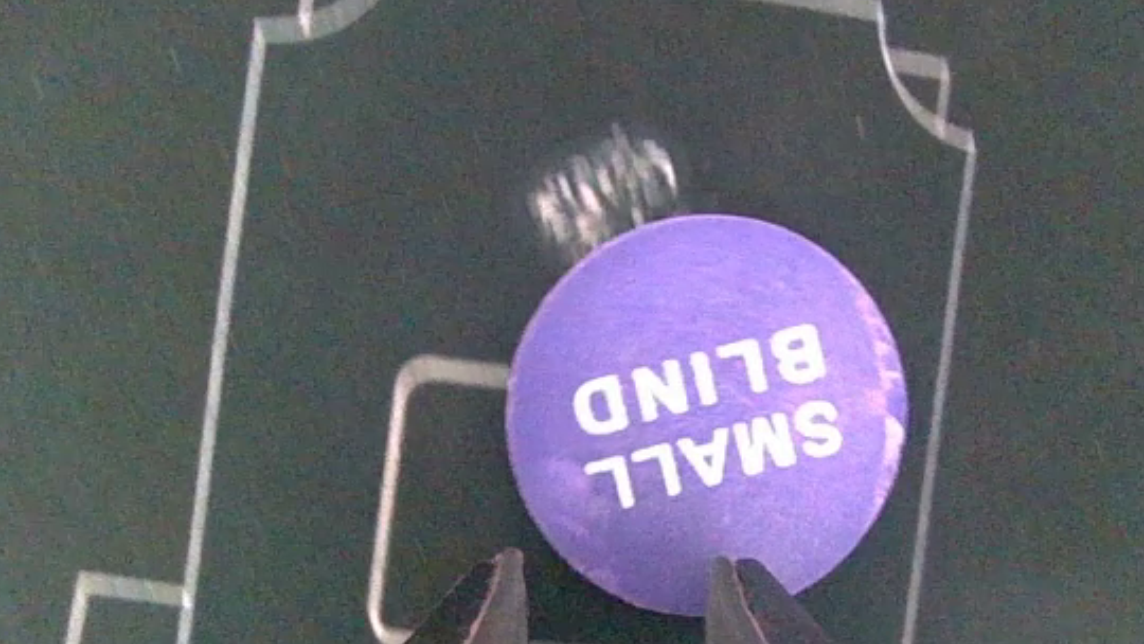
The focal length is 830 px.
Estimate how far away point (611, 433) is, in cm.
9.0
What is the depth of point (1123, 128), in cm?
10.4
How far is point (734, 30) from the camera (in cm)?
9.9
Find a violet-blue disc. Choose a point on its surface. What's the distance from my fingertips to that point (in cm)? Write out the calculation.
Where the fingertips would meet: pixel (617, 600), depth ≈ 9.6 cm
Violet-blue disc: pixel (708, 395), depth ≈ 9.1 cm
Forward = object depth − fingertip depth = 9.1 − 9.6 = -0.5 cm
Right of the fingertips ≈ 1.0 cm
Down from the fingertips ≈ -2.4 cm
Total distance = √(forward² + right² + down²) = √((-0.5)² + 1.0² + (-2.4)²) = 2.6 cm
